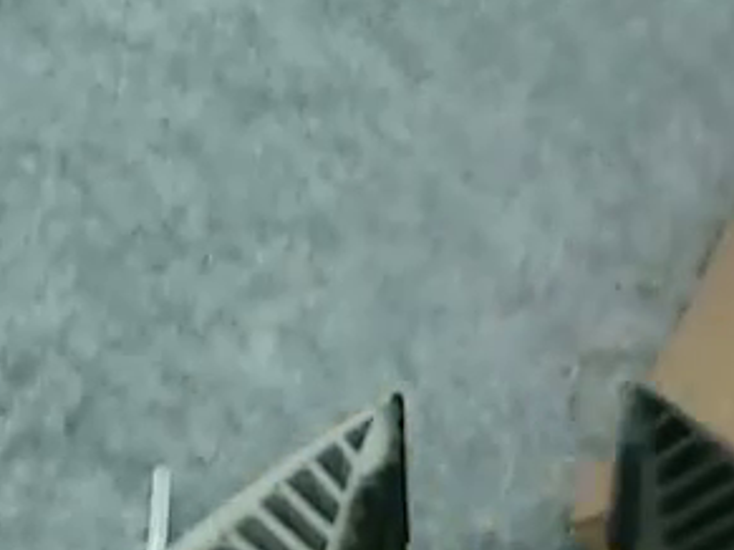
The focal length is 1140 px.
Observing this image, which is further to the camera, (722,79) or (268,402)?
(722,79)

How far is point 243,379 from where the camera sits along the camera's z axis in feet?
0.728

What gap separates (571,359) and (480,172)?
48mm

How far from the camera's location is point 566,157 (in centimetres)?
27.4

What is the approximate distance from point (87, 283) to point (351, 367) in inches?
2.04

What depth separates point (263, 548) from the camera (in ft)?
0.372

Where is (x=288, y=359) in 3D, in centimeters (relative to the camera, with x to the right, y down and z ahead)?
(-1.5, 1.7, 22.7)

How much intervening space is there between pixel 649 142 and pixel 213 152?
4.47 inches

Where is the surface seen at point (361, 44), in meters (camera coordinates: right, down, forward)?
(-0.001, -0.053, 0.266)

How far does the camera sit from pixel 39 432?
20.7 cm

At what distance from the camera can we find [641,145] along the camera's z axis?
0.286m

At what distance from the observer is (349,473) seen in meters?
0.127

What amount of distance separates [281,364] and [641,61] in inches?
5.37

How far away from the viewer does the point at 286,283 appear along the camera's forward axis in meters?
0.233

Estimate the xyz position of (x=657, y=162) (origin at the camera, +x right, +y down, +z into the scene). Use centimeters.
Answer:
(7.4, -2.9, 28.5)

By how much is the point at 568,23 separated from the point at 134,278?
0.135m

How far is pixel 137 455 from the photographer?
0.687 feet

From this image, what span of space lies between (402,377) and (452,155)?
0.057m

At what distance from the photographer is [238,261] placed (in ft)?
0.758
